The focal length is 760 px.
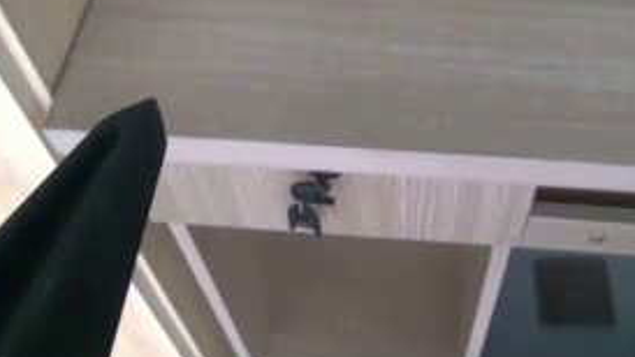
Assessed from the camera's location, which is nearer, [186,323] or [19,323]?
[19,323]

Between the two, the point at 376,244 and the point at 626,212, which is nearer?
the point at 626,212

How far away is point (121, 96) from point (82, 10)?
0.274 ft

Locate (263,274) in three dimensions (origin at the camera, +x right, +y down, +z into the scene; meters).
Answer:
(-0.067, 0.127, 1.024)

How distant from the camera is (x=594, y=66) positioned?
49.2 cm

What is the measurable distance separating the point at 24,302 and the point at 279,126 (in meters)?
0.39

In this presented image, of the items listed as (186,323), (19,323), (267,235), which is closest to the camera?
(19,323)

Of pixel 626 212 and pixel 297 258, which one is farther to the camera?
pixel 297 258

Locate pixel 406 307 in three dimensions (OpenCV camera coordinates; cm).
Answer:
(12.4, 17.4, 103.5)

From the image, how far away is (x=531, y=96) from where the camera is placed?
0.48m

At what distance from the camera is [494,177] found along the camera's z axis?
471 millimetres

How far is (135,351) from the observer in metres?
0.87

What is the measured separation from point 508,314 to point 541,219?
0.62 m

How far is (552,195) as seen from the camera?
55.0cm

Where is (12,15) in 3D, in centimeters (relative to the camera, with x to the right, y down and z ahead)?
(-17.4, -9.4, 45.8)

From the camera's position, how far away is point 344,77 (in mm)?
498

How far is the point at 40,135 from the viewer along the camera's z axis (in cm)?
51.1

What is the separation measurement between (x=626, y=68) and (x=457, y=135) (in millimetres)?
128

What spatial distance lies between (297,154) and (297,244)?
614 millimetres

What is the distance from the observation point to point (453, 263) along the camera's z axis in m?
1.06

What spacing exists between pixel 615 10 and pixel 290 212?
0.27 m

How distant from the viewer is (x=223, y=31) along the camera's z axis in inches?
20.71

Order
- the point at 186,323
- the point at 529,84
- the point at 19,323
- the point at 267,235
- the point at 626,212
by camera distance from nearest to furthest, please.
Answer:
the point at 19,323 → the point at 529,84 → the point at 626,212 → the point at 186,323 → the point at 267,235
